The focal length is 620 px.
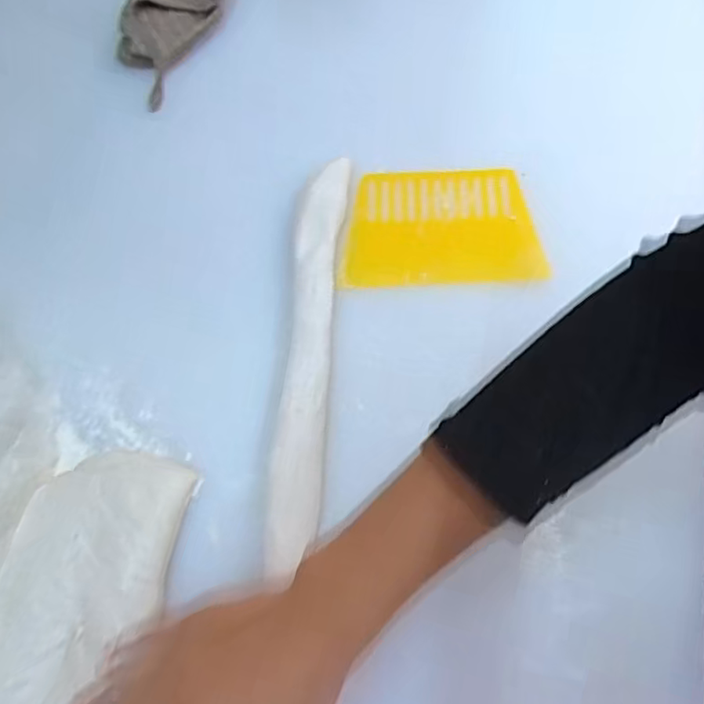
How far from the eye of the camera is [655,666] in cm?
37.2

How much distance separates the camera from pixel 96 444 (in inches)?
17.52

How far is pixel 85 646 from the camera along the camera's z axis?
372mm

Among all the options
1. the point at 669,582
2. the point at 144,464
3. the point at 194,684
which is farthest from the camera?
the point at 144,464

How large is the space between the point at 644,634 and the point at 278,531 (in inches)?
9.09

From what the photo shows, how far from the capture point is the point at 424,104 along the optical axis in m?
1.672

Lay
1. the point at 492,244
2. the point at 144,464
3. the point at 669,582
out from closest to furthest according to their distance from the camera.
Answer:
the point at 669,582 → the point at 144,464 → the point at 492,244

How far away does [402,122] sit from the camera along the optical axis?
66.50 inches

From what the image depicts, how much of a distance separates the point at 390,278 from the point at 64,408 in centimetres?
26.0

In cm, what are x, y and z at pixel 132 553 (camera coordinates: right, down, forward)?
(-13.9, 12.7, 39.0)

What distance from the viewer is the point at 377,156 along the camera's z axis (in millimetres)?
1707

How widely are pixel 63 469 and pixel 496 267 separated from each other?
0.345 metres

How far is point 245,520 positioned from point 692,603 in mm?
283

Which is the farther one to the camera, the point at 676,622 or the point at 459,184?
the point at 459,184

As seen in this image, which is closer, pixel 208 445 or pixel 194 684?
pixel 194 684

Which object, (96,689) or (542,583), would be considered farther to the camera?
(542,583)

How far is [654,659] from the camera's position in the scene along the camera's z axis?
37.2cm

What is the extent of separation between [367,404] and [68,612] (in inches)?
9.09

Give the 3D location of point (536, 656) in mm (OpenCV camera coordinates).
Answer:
(113, 186, 376)

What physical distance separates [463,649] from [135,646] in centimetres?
19.3

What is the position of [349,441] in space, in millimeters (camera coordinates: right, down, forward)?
(-2, 62, 425)

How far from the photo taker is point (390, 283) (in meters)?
0.466

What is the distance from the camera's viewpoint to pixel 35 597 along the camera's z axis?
0.385m
